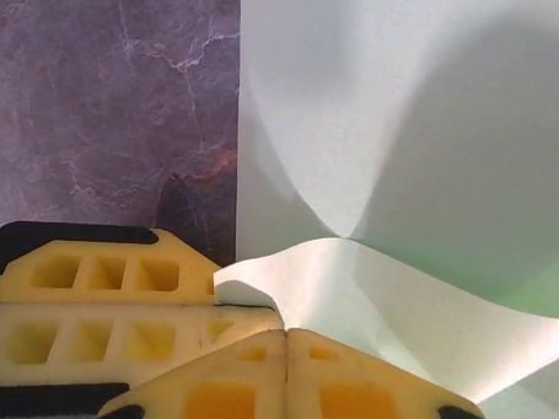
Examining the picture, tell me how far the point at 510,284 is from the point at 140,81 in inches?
4.60

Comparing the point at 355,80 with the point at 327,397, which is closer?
the point at 327,397

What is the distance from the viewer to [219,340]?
106 millimetres

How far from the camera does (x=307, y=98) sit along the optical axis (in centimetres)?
11.1

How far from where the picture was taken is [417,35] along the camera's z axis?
92mm

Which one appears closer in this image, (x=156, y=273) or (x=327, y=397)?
(x=327, y=397)

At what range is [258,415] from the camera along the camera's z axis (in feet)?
0.213

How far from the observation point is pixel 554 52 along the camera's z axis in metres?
0.078

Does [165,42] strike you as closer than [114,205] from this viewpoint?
Yes

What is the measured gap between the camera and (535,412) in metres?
0.093

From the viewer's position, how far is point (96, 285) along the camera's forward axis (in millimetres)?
116

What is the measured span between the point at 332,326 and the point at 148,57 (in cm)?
9.5

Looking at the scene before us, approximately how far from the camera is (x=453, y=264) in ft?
0.319

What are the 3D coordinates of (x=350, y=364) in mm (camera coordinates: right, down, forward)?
(11, 24, 77)

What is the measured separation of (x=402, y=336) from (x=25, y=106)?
0.573ft

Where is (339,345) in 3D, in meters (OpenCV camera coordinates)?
(0.010, 0.023, 0.084)

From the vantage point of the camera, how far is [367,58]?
99 mm

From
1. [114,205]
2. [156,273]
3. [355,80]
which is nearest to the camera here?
[355,80]

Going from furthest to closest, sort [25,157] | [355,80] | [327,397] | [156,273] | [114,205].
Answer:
[25,157], [114,205], [156,273], [355,80], [327,397]

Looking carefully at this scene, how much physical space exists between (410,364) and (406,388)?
3.4 centimetres

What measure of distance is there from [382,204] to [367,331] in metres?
0.028

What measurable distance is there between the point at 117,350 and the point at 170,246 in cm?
3.2

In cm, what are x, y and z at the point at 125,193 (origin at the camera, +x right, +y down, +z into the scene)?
(-5.2, -0.6, 16.3)
